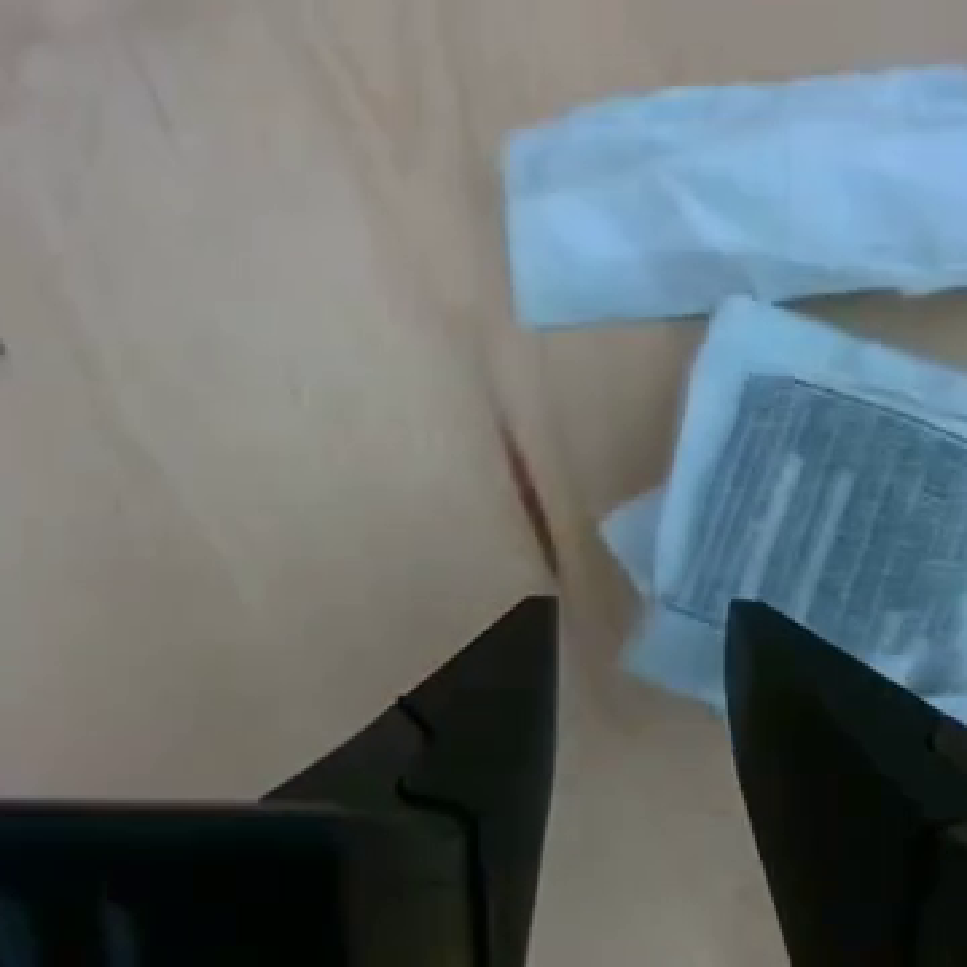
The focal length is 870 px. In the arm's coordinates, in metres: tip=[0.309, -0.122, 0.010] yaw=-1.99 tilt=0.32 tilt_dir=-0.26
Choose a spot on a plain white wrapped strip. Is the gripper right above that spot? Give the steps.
Plain white wrapped strip: at (834, 186)
Going straight down, the gripper lands at: (619, 609)
Error right in the picture ≈ 0.031 m
Error up in the picture ≈ 0.062 m
Picture right, in the arm's axes = (cos(yaw), sin(yaw)) = (cos(-1.99), sin(-1.99)) = (-0.407, -0.913)
Picture up, in the arm's axes = (-sin(yaw), cos(yaw)) = (0.913, -0.407)
Move = error right · picture right + error up · picture up = 0.031 · (-0.407, -0.913) + 0.062 · (0.913, -0.407) = (0.044, -0.054) m
New position = tip + move = (0.309, -0.122) + (0.044, -0.054) = (0.353, -0.176) m
Distance to move = √(0.044² + (-0.054)²) = 0.070 m
Lined up (within 0.02 m)? 0.070 ≥ 0.02, so no
